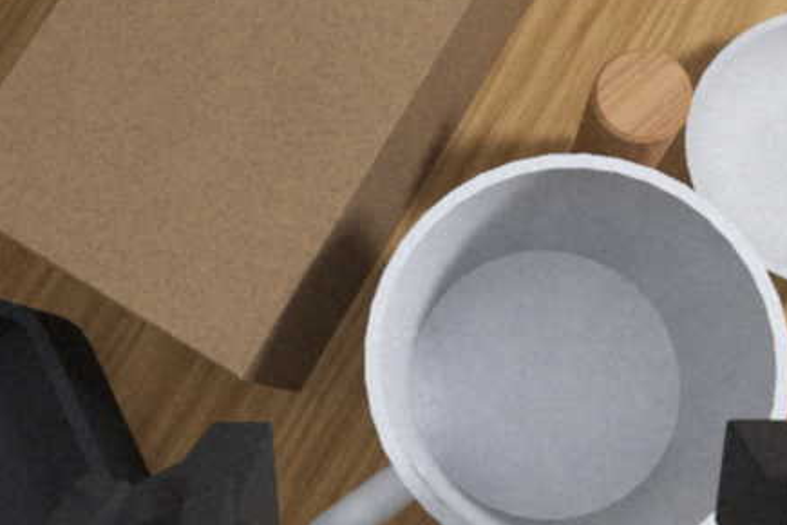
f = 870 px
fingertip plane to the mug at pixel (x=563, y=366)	125 mm
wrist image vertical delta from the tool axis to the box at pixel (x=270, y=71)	up 49 mm
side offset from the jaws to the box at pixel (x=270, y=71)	left 53 mm
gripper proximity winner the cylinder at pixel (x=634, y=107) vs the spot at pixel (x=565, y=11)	the cylinder at pixel (x=634, y=107)
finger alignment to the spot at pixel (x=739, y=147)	right 89 mm and up 18 mm
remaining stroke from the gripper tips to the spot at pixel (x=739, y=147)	159 mm
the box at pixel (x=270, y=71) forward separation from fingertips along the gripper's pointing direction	109 mm
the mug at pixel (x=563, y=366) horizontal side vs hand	right
